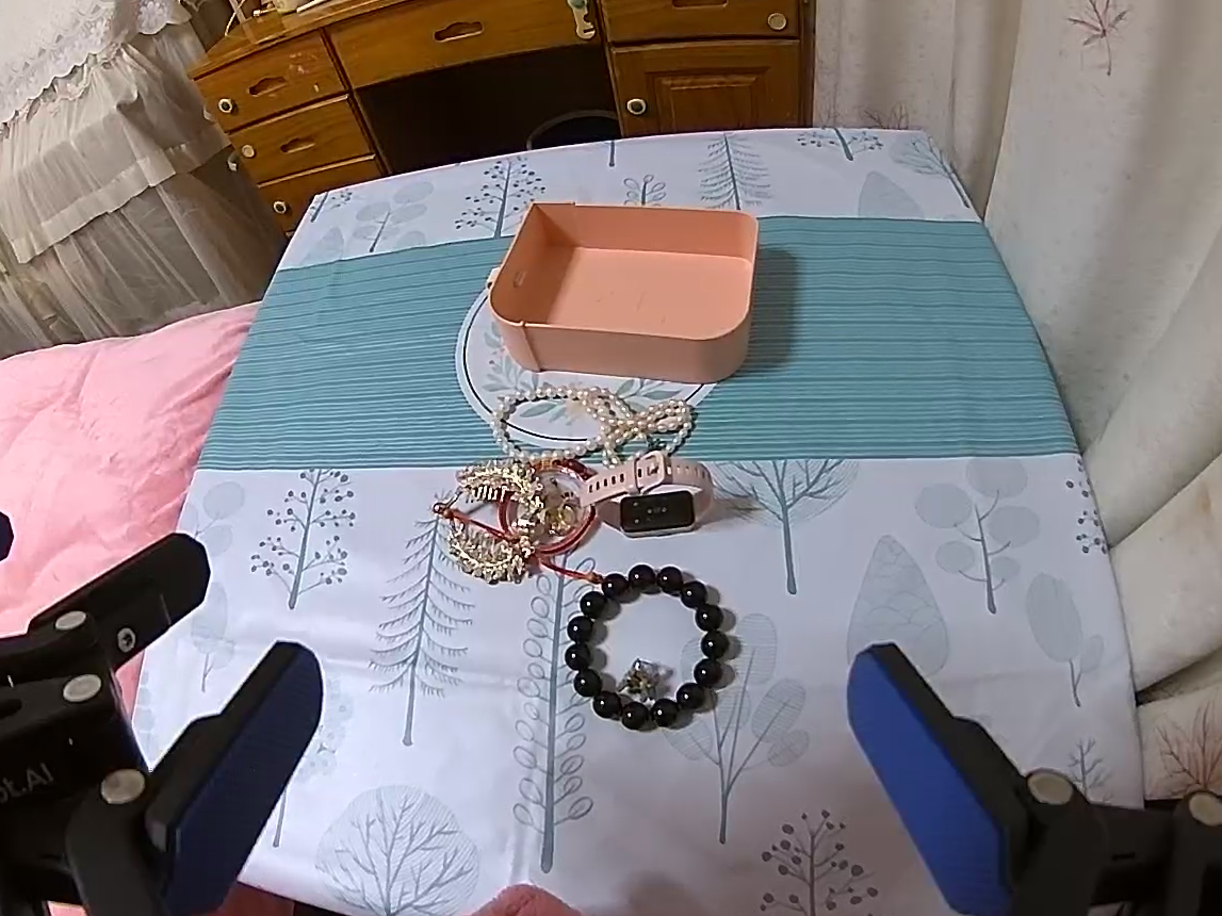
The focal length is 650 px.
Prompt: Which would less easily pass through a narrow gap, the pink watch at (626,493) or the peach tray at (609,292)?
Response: The peach tray.

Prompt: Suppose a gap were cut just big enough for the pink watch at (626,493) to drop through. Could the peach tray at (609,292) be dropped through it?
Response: No.

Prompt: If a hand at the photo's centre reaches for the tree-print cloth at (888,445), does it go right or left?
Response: Right.

